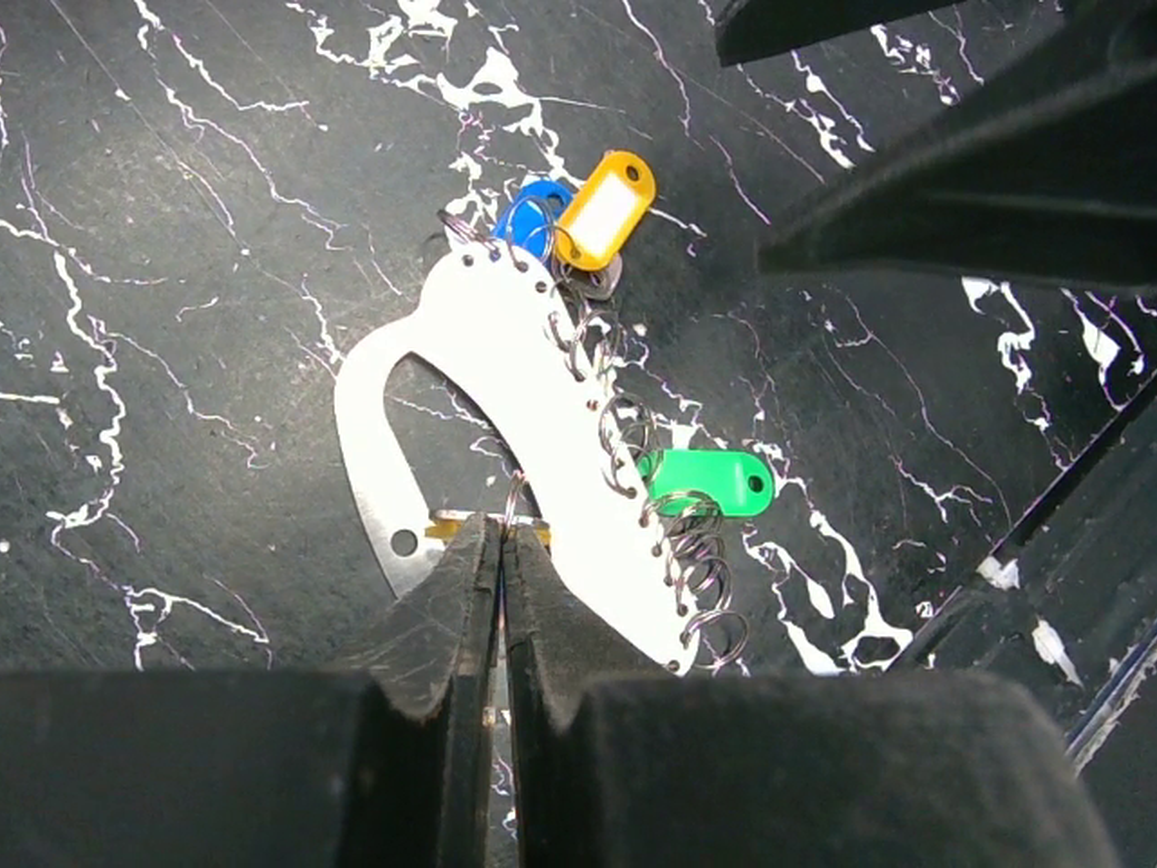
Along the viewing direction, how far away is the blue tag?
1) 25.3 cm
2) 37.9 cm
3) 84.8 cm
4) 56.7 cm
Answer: 1) 25.3 cm
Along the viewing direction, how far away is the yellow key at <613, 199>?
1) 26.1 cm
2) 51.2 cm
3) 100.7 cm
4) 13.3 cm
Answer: 1) 26.1 cm
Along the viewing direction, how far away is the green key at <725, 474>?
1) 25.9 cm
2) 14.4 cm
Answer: 1) 25.9 cm
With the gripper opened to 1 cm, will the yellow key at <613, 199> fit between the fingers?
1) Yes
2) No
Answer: 2) No
